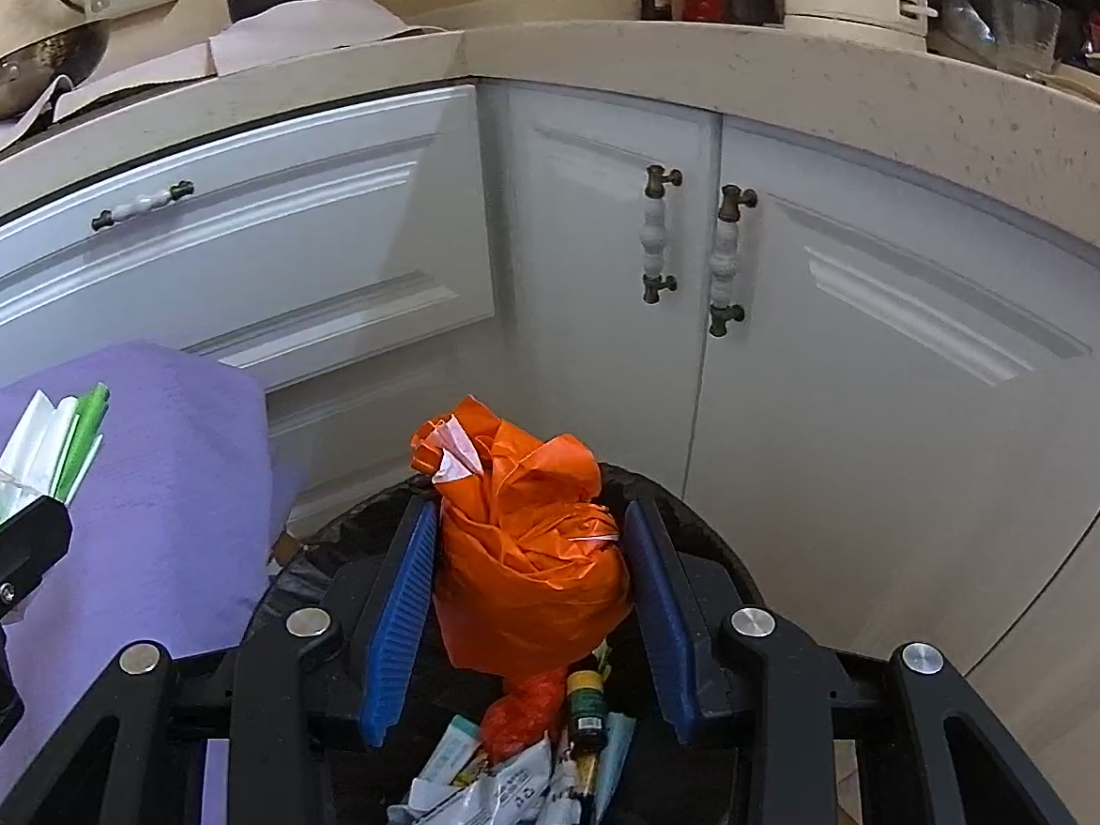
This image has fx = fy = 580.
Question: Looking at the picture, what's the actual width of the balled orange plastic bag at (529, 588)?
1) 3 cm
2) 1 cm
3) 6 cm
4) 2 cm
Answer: 1)

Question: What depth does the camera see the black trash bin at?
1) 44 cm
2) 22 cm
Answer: 2)

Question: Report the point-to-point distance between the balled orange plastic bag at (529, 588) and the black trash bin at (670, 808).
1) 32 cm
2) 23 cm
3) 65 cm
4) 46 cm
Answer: 2)

